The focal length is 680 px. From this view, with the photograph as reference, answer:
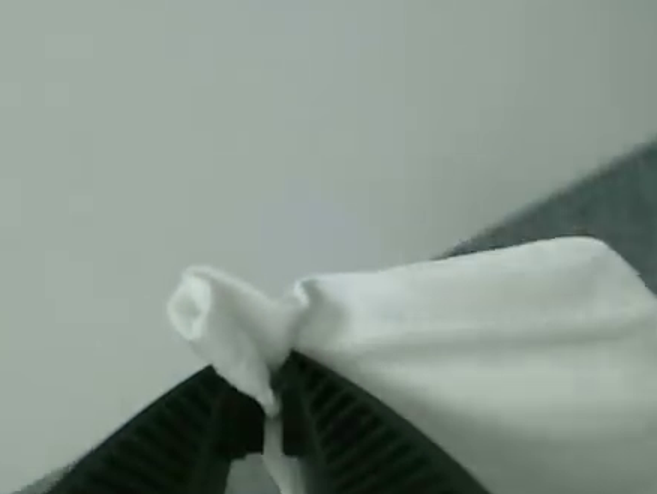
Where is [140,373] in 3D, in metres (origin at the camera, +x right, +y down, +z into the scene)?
(-0.158, 0.106, 0.562)

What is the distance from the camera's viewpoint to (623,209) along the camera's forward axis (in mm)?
546

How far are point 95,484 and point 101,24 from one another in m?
0.381

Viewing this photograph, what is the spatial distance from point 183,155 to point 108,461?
1.299 feet

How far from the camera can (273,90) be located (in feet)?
1.521

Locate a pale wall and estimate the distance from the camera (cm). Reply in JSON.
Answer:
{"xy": [131, 71], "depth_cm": 43.3}

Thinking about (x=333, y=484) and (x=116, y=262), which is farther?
(x=116, y=262)

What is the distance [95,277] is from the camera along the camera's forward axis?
0.507 meters

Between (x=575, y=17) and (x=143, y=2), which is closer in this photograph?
(x=143, y=2)

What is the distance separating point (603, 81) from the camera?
0.512m

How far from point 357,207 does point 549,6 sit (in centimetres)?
19.4

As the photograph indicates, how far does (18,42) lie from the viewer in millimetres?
408

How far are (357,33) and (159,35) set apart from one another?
13.0cm

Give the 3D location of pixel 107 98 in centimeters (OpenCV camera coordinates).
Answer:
(-14.4, -9.7, 43.8)

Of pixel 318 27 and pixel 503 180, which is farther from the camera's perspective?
pixel 503 180

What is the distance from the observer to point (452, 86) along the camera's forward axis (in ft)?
1.609

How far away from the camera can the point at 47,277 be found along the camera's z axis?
0.495 meters

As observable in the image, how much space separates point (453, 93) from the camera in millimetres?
494
